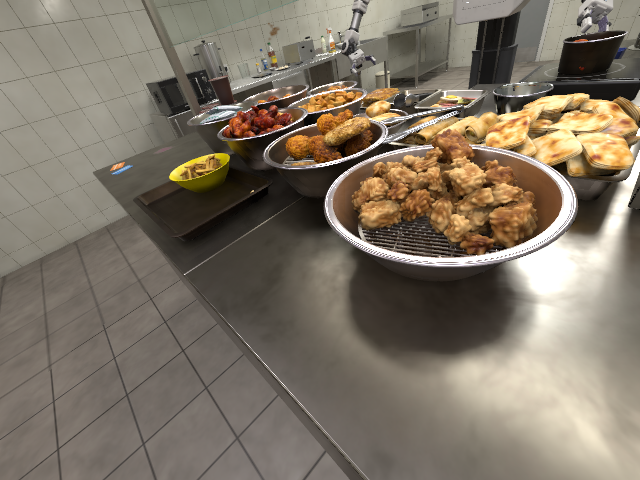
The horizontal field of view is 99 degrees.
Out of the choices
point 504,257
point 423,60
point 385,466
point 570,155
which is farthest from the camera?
point 423,60

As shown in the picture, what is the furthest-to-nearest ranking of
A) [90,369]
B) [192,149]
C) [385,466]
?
[90,369] → [192,149] → [385,466]

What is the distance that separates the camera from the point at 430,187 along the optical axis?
433mm

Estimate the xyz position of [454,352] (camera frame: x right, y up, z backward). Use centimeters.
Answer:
(16.0, -13.4, -32.5)

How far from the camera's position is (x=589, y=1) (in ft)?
2.89

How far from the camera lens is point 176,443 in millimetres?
1141

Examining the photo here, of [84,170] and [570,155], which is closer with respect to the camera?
[570,155]

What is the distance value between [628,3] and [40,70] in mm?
6998

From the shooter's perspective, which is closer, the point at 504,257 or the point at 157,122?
the point at 504,257

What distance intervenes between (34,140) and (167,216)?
108.43 inches

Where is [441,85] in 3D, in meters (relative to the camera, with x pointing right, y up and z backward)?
(2.103, 2.674, -4.726)

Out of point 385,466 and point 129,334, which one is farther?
point 129,334

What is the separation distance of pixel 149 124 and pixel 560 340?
360.9cm

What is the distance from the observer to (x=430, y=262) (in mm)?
308

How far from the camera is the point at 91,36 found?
2.41m

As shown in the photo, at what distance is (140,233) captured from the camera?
2.66 metres

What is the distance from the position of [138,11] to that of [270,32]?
148.8 cm

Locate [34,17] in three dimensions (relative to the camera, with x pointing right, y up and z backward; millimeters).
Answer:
(-2265, 1765, -2167)

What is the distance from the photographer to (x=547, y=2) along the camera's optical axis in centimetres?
427.5

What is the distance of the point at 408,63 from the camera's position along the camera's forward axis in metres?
5.59

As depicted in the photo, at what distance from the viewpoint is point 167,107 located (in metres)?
2.48

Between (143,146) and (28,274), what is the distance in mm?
1585

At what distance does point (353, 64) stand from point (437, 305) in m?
1.48
